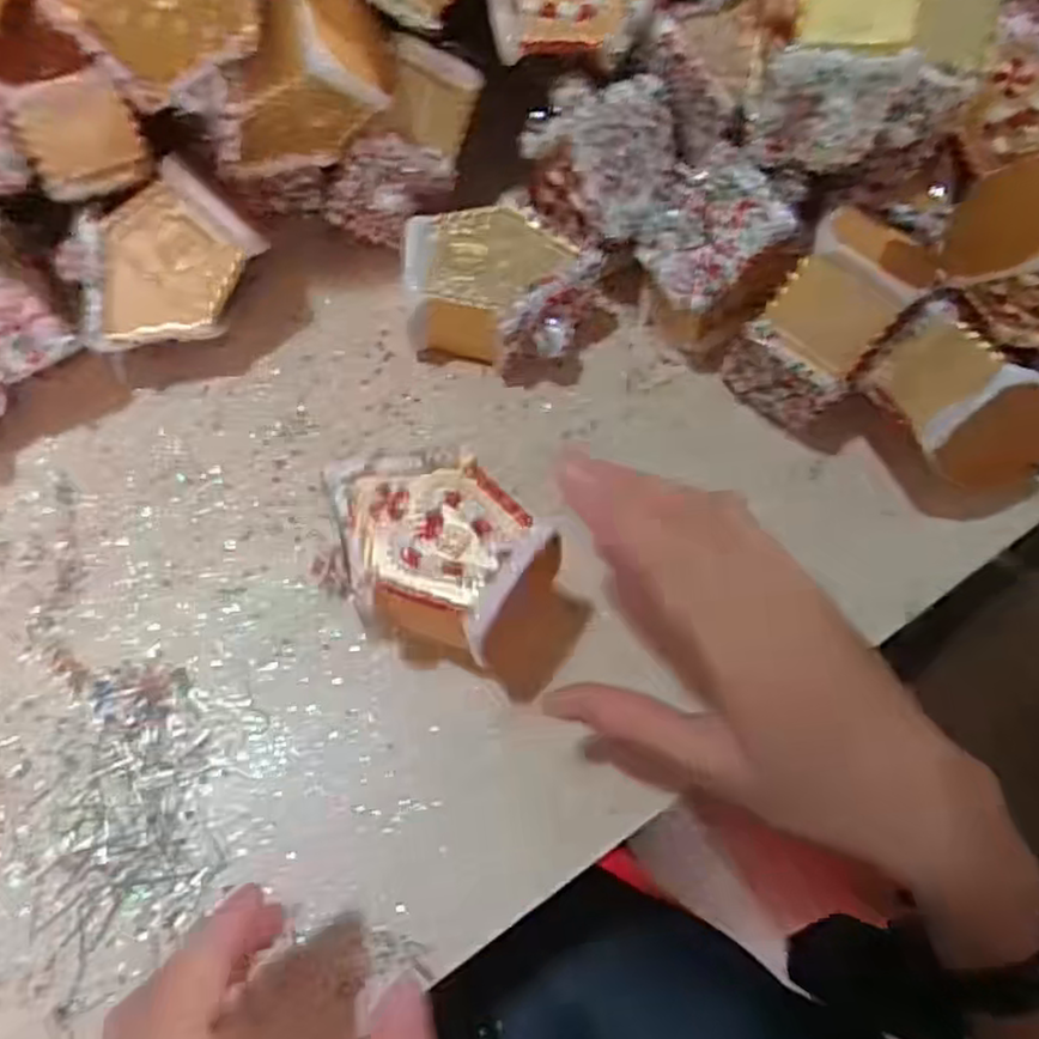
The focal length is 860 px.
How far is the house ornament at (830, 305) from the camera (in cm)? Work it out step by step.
Endpoints: (896, 227), (760, 413)
Real size ≈ 9.6 cm
Apparent size = √((896 - 760)² + (413 - 227)²) = 230 px
Depth = focal length × real size / apparent size = 860 × 9.6 / 230 = 35.9 cm
